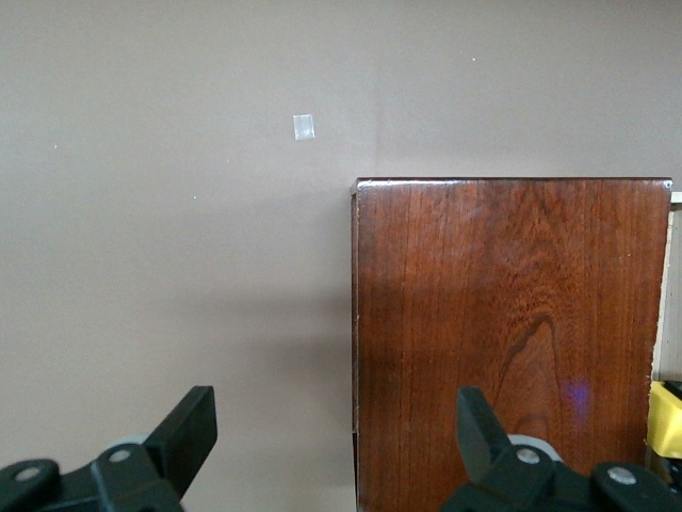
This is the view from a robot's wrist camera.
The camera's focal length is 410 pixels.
1. Along the viewing direction, how far away is pixel <639, 323>?
About 34.6 cm
2. Along the viewing direction, how far away is pixel <254, 331>?
About 55.4 cm
3. Along the viewing direction, how far away is pixel <5, 145>?
About 51.7 cm
4. Along the viewing direction, how far away is pixel <84, 113>?
About 51.3 cm
5. Along the viewing direction, how far away is pixel <221, 84>?
About 51.1 cm
6. Along the viewing direction, how far away is pixel <523, 189>?
About 32.8 cm
7. Pixel <221, 84> to pixel <578, 373>, how far?
About 50.0 cm
8. Next, the distance between pixel <84, 113> and pixel <523, 189>.
About 51.9 cm
